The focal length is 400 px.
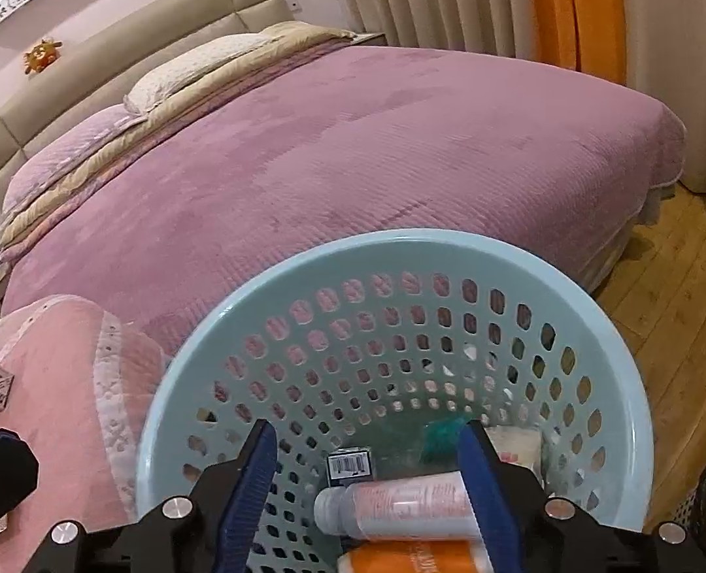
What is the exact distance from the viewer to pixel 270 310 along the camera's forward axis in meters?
0.269

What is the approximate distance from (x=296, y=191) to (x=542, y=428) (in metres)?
0.581

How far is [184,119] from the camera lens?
1.381 metres

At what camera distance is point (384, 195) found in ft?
2.010

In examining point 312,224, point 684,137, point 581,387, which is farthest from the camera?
point 684,137

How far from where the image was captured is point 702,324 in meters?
0.780

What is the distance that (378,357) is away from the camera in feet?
1.069

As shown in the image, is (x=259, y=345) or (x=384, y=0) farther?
(x=384, y=0)

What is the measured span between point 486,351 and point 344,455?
5.78 inches

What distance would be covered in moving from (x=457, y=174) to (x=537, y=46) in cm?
129.1

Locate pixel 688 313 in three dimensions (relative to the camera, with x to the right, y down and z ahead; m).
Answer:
(0.915, 0.041, 0.818)

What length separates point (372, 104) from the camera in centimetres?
92.5

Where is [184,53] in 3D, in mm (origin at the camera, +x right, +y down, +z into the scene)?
(-784, -1106, 1533)

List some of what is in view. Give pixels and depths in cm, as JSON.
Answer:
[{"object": "pink bottle", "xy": [404, 501], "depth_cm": 23.8}, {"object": "barcoded box", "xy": [349, 466], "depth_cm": 31.2}, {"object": "teal packet", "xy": [440, 437], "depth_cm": 33.5}, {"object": "orange bottle", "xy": [414, 570], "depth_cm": 22.5}, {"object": "light blue perforated basket", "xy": [215, 360], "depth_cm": 24.9}]

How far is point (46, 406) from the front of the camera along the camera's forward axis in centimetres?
22.5

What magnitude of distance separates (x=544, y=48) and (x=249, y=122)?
4.061 ft

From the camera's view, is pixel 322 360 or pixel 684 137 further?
pixel 684 137

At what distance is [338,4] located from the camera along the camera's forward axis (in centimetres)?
214.3
